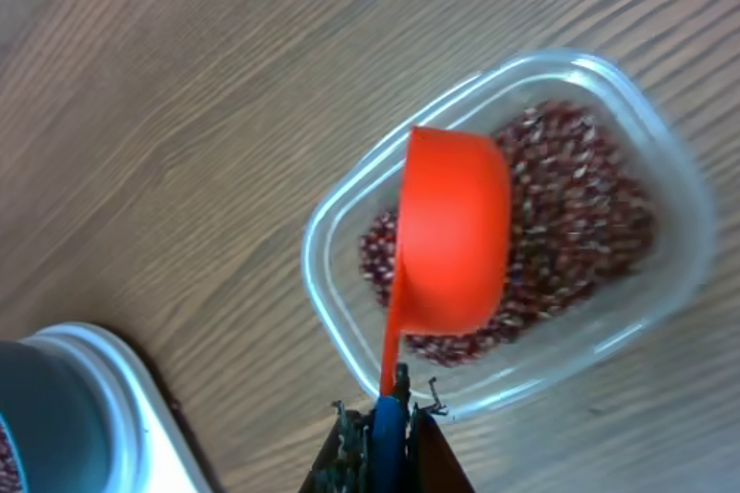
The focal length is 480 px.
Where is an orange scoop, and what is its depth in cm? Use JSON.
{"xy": [453, 230], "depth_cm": 11.9}
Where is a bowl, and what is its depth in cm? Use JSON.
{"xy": [564, 345], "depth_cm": 19.2}
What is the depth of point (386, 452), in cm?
7.5
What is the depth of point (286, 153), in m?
0.302
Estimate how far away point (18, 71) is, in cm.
37.4
